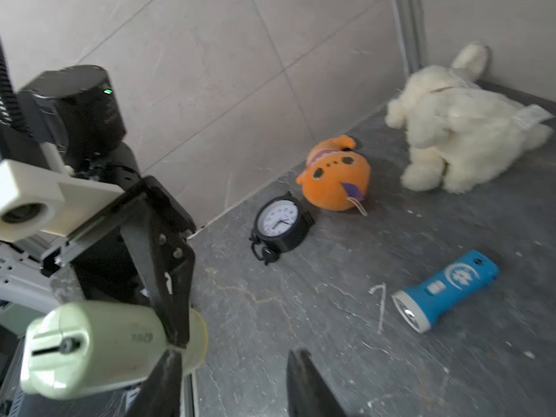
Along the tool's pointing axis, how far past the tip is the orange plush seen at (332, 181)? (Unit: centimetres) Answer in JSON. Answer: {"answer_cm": 38.6}
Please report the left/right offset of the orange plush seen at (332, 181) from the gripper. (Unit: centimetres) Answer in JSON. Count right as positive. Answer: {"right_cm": 15.5}
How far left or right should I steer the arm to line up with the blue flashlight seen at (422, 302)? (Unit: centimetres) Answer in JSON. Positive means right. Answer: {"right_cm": 21.6}
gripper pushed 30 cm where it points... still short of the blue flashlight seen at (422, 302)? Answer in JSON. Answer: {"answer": false}
